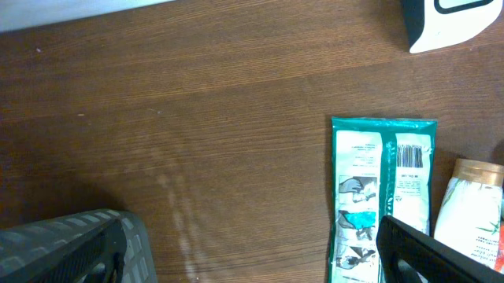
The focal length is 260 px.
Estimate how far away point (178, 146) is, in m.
0.384
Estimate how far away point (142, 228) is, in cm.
37.1
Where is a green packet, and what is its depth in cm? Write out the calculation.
Pixel: (383, 148)
Edge pixels: (332, 200), (429, 202)
Apparent span = sqrt((429 - 332)^2 + (202 - 200)^2) = 97 px
Actual span ≈ 13.0 cm
Distance from the camera = focal length * actual span / apparent span = 260 * 13.0 / 97 = 34.8 cm
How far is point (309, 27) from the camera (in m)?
0.379
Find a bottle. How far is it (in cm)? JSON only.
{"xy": [468, 226], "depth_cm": 31.8}
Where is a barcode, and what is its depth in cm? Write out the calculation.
Pixel: (408, 152)
Edge pixels: (397, 156), (421, 156)
Apparent span = 421 - 397 = 24 px
Actual span ≈ 3.3 cm
Distance from the camera = focal length * actual span / apparent span = 260 * 3.3 / 24 = 35.8 cm
